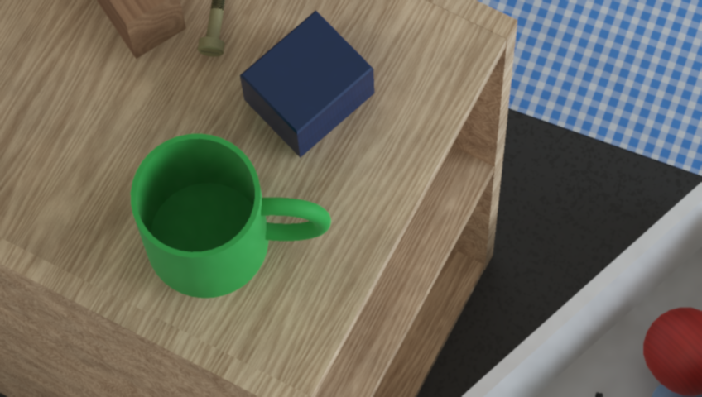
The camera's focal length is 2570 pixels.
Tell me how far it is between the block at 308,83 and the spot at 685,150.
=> Approximately 4.3 feet.
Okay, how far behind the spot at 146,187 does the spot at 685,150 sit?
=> Approximately 4.2 feet.
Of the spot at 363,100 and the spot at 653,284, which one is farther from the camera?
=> The spot at 653,284.
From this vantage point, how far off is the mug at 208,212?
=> Approximately 4.8 feet.
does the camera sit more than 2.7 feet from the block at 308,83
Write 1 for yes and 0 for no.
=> 1
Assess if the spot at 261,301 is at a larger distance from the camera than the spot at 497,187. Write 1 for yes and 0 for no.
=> 0
